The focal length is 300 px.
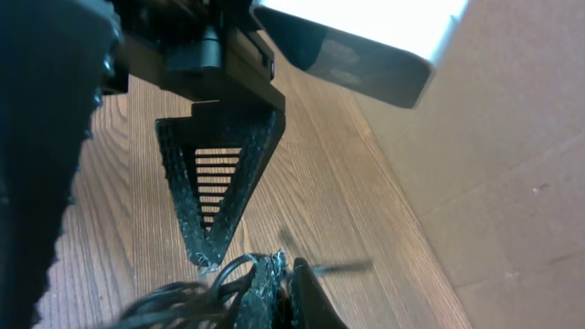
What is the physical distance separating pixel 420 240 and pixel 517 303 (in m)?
0.177

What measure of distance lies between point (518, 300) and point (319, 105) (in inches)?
20.90

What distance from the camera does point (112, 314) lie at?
0.351 meters

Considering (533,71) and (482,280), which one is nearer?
(533,71)

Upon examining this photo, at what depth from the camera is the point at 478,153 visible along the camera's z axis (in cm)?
52.8

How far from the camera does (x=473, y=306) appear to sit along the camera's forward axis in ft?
1.765

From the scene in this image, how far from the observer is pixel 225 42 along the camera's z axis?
95 millimetres

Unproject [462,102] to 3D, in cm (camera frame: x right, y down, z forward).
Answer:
(32.2, -11.2, 54.8)

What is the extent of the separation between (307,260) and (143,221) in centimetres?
25.7

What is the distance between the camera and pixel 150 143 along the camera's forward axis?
0.494 m

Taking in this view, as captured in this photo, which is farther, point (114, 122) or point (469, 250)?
point (469, 250)

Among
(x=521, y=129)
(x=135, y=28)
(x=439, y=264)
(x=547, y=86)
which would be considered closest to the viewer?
(x=135, y=28)

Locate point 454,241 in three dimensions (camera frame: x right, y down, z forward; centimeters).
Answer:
(31.8, 15.2, 56.8)

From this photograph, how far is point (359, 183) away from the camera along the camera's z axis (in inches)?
24.67

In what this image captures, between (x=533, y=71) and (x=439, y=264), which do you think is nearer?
(x=533, y=71)

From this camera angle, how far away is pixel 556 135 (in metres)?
0.433

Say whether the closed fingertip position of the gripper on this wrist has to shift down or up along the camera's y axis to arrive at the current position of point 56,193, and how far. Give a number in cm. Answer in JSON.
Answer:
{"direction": "up", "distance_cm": 2.9}

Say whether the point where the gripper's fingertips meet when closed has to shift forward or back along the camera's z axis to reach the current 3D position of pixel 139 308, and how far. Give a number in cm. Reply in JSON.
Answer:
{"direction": "forward", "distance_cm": 26.8}

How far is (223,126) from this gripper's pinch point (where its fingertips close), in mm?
78

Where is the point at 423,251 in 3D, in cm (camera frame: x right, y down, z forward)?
(26.7, 17.7, 59.0)

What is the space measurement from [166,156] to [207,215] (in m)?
0.037

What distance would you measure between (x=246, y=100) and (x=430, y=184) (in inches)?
22.83

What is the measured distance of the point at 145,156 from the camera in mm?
477

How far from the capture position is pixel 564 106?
0.425 meters

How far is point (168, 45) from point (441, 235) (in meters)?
0.631

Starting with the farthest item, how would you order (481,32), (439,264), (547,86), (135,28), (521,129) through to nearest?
(439,264)
(481,32)
(521,129)
(547,86)
(135,28)

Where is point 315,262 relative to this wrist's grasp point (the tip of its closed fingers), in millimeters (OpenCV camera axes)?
(43, 130, 394)
